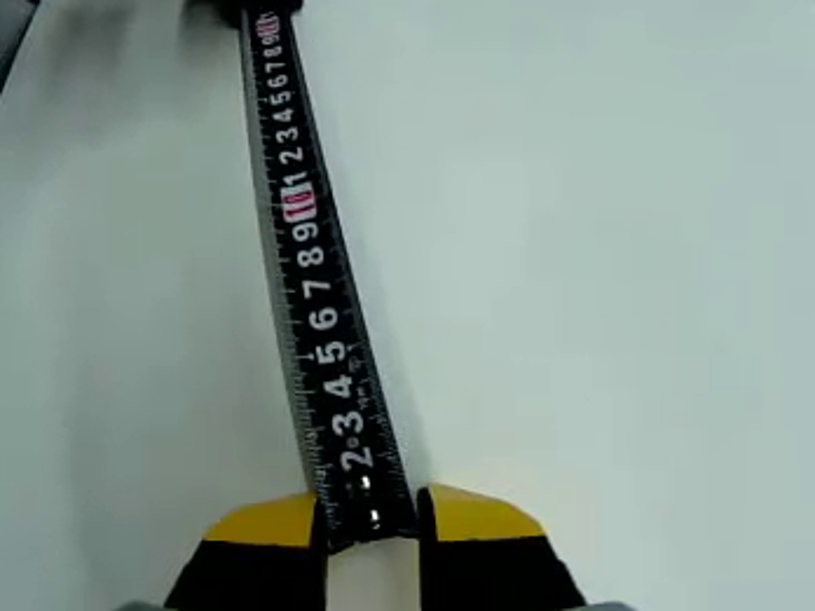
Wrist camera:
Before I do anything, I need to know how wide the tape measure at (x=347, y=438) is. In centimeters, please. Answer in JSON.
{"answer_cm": 2.2}
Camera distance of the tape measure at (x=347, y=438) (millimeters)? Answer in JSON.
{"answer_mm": 115}
